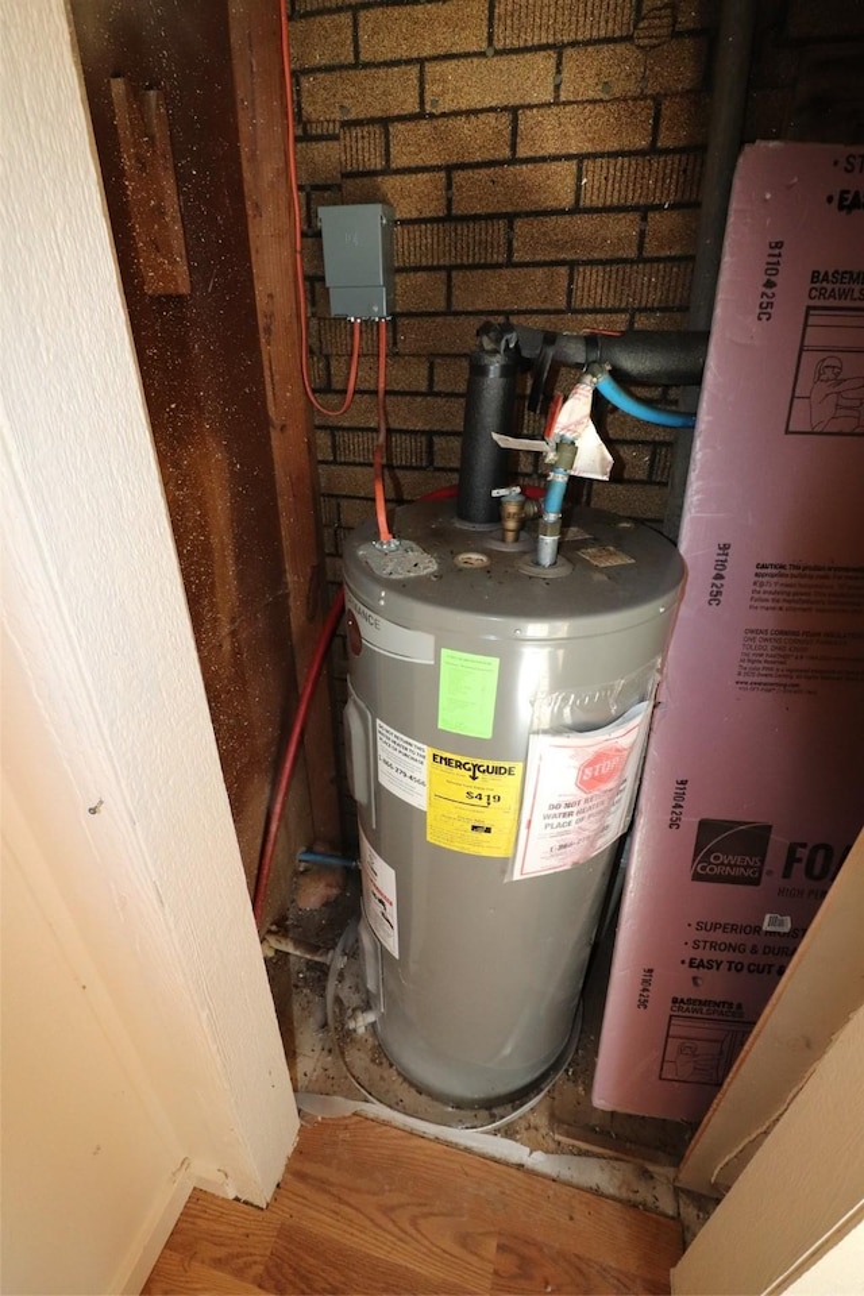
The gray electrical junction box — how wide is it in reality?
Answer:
0.106 m
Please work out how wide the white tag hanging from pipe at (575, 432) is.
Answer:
0.112 m
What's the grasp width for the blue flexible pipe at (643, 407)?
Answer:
0.022 m
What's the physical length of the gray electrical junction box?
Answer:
0.183 m
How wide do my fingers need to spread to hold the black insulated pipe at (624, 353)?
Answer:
0.065 m
